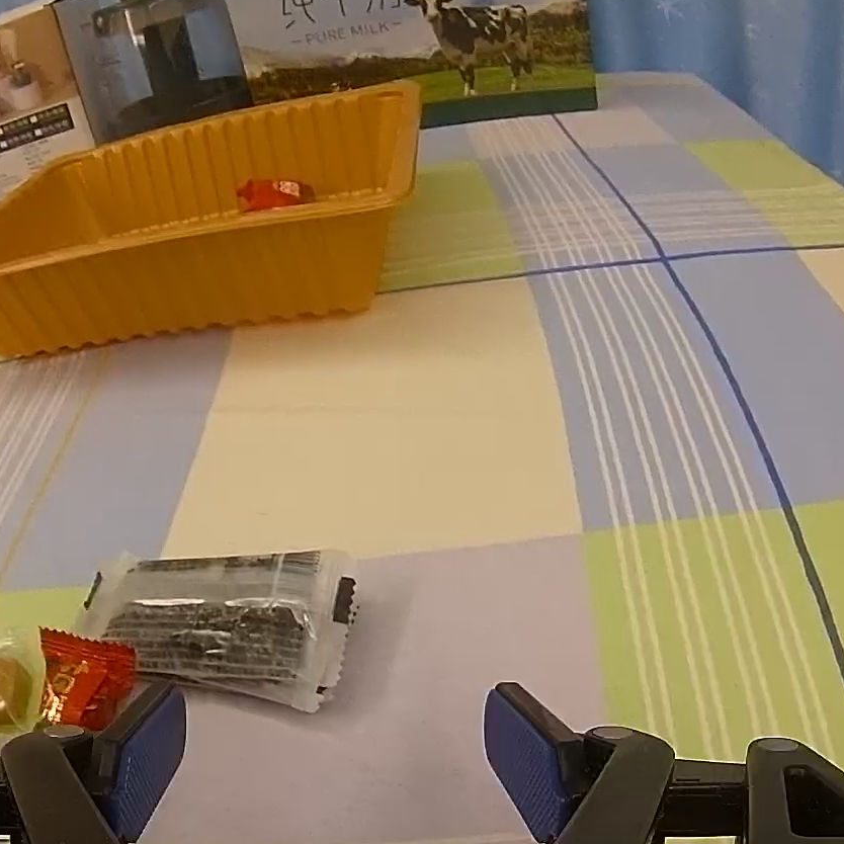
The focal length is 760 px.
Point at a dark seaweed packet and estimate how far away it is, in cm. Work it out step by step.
Location: (227, 626)
Opposite edges: (202, 687), (233, 556)
Size in the image = √((233 - 202)² + (687 - 556)²) = 135 px
Physical size ≈ 4.0 cm
Depth = focal length × physical size / size in the image = 760 × 4.0 / 135 = 22.5 cm
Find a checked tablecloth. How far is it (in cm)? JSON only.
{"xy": [642, 424], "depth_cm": 26.2}
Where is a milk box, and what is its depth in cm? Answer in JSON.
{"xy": [409, 19], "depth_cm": 48.0}
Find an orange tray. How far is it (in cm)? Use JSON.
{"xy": [95, 303], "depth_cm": 35.0}
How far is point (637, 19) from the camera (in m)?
0.592
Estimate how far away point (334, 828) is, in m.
0.183
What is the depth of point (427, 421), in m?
0.288
